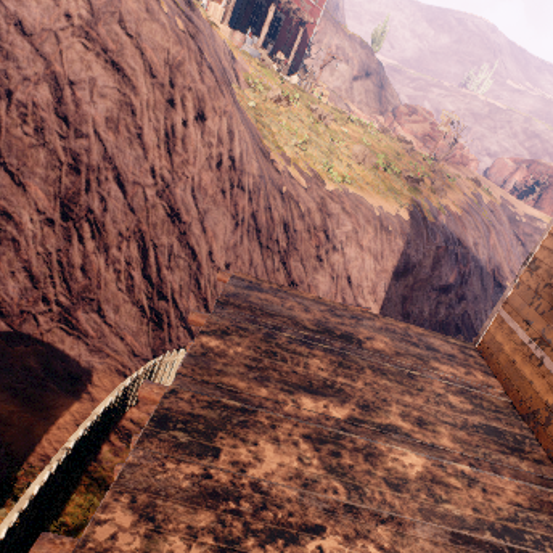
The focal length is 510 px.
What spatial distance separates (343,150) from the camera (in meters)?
22.6

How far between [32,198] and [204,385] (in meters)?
8.30

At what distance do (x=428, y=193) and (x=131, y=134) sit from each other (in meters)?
16.5

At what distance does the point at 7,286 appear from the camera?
10919 millimetres

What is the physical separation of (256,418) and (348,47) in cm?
5407

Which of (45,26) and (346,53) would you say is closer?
(45,26)

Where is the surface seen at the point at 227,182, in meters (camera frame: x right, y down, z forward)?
(-1.27, -2.50, 14.58)

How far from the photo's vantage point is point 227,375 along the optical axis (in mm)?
5479

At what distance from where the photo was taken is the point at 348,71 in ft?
172

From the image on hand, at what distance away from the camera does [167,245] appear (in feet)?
43.4

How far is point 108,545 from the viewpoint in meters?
3.13

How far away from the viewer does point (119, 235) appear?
41.1 feet

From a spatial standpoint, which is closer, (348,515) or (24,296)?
(348,515)

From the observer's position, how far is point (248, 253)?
15.0 metres

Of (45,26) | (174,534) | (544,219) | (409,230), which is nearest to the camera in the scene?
(174,534)

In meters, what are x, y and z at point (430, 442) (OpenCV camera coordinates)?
(1.67, 1.80, 5.27)

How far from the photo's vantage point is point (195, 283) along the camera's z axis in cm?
1369

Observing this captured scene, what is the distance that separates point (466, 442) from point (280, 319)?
308 cm

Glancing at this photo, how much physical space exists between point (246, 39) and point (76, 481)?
24781 millimetres

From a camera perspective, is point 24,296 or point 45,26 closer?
point 24,296

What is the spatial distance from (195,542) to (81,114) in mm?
11375

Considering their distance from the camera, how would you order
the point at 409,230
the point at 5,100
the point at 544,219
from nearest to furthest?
the point at 5,100, the point at 409,230, the point at 544,219

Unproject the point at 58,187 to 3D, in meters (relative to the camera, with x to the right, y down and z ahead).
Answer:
(-4.71, -1.88, 12.01)
